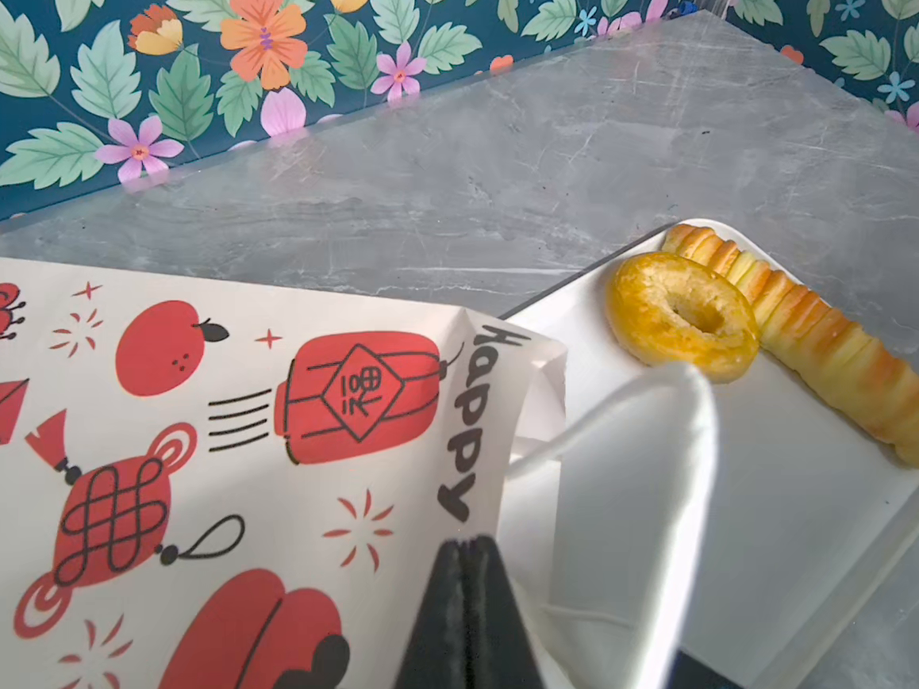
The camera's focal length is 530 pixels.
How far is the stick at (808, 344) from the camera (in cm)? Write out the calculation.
Physical size ≈ 4.7 cm
Edge pixels: (790, 368), (838, 309)
Size in the image = √((838 - 790)² + (368 - 309)²) = 76 px
Depth = focal length · physical size / size in the image = 530 · 4.7 / 76 = 32.8 cm
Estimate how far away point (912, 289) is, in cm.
41.3
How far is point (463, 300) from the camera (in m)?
0.38
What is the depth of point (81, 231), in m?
0.40
